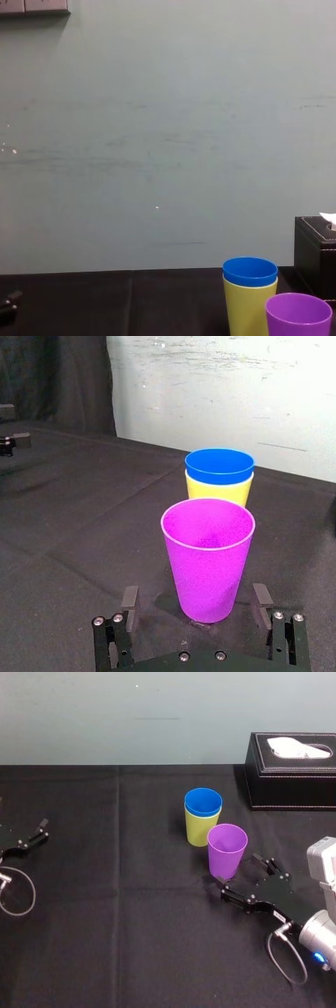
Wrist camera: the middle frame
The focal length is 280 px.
- What's the depth of the surface at 312,557 in this frame? Use centimeters.
= 26.9
- From the camera, how far is the surface at 66,662? Use centimeters.
= 18.9
- Which is farther from the spot the photo was taken from, the surface at 187,525 or the purple cup located at 208,556?
= surface at 187,525
- Compute the depth of the surface at 137,433 in camera coordinates. Use centimeters.
= 96.9
- Distance to the surface at 106,574 exceeds distance to the surface at 237,602 by how much? Use centimeters.
= 3.5
- I want to know how far the surface at 57,545 is from the camera. Use centimeters.
= 30.3
